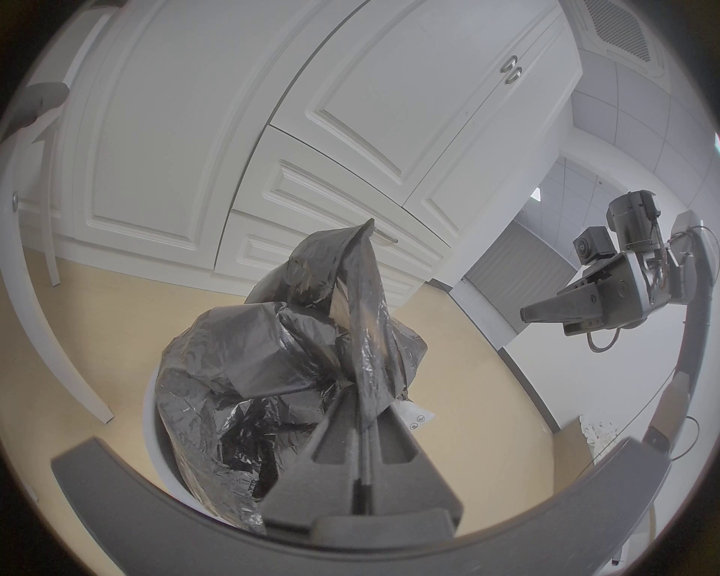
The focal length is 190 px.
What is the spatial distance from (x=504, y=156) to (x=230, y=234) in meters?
0.92

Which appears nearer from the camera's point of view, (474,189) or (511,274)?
(474,189)

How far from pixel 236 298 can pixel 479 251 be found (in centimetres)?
250.4

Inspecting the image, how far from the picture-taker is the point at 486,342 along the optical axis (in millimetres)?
1824

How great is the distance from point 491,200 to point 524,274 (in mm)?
5819

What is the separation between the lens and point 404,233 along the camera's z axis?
0.59m

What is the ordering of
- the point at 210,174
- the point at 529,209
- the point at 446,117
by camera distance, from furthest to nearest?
the point at 529,209 > the point at 446,117 > the point at 210,174

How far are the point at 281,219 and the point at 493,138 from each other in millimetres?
703

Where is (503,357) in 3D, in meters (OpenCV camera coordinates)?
(1.535, 0.736, 1.712)

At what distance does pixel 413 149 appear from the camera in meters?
0.42

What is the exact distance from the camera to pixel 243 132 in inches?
10.28

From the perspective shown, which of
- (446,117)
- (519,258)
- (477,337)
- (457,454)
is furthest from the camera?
(519,258)

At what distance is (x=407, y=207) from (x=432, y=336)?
2.786 feet

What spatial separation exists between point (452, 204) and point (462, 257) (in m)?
1.68

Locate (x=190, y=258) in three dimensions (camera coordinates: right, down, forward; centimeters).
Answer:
(-40.8, -7.2, 37.4)

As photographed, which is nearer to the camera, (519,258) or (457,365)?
(457,365)

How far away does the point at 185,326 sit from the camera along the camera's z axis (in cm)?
35.6

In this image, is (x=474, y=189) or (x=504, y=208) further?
(x=504, y=208)

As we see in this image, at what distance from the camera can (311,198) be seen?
40.6cm

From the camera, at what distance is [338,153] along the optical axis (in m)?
0.36

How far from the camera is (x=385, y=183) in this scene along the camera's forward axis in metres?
0.46

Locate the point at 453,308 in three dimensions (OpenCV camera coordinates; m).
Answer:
(1.041, 0.220, 2.029)

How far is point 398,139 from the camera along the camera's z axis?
38.6 cm
